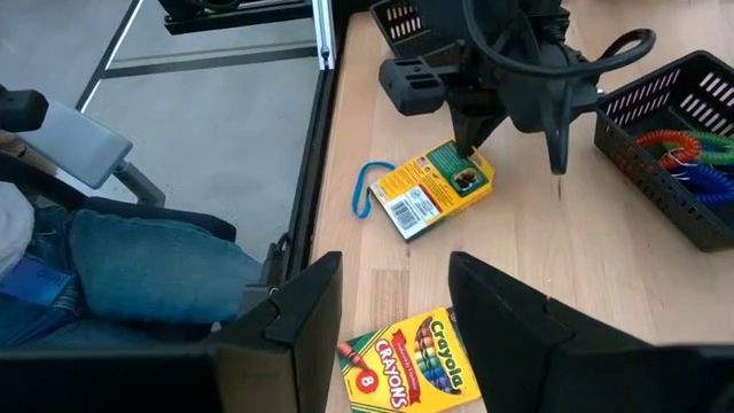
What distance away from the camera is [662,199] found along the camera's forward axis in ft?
0.995

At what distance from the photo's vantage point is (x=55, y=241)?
2.105ft

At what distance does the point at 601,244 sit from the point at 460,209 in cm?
12.1

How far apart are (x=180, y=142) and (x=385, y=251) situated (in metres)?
1.532

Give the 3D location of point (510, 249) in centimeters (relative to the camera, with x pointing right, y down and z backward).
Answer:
(12.9, 4.0, -32.8)

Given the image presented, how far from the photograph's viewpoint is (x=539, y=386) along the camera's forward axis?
0.062 m

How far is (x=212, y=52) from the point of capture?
6.124 ft

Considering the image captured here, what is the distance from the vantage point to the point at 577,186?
34.3 cm

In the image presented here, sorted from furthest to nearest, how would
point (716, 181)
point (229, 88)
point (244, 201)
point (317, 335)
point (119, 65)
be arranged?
point (119, 65) → point (229, 88) → point (244, 201) → point (716, 181) → point (317, 335)

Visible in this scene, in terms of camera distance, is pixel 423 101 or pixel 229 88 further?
pixel 229 88

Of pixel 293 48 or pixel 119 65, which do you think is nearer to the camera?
pixel 293 48

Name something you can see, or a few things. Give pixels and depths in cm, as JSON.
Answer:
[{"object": "box", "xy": [430, 191], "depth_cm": 35.6}]

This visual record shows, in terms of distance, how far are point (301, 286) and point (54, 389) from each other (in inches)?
1.93

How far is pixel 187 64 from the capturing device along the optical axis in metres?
1.856

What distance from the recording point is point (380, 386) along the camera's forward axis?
0.949ft

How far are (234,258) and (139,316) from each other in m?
0.191

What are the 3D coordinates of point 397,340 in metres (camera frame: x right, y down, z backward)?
(0.027, 0.111, -0.303)

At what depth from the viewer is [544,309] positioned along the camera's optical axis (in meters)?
0.069
